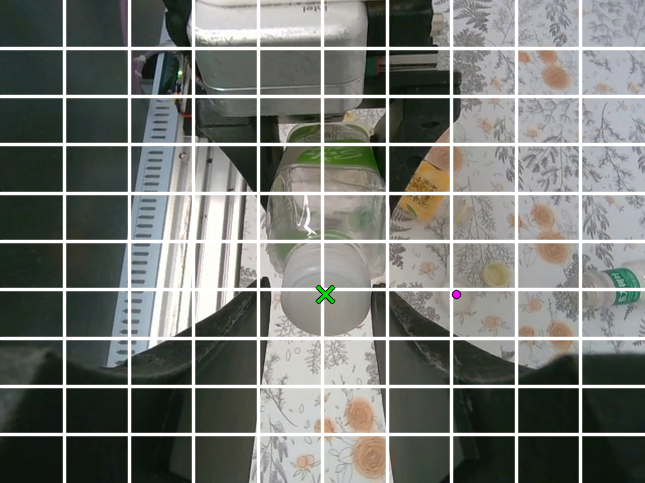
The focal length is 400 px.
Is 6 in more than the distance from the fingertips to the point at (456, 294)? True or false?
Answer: false
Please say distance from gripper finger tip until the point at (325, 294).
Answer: around 0.4 in
